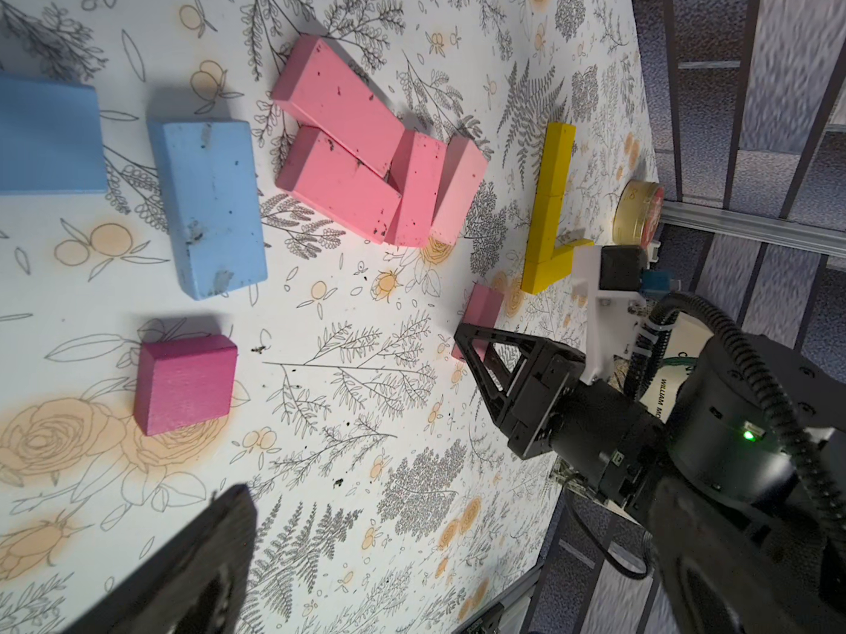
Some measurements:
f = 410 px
(1) Measure the gap from the fingertips to the magenta cube.
Solution: Roughly 11.8 centimetres
(2) Give the distance from the end effector fingertips to the block.
Solution: Roughly 24.0 centimetres
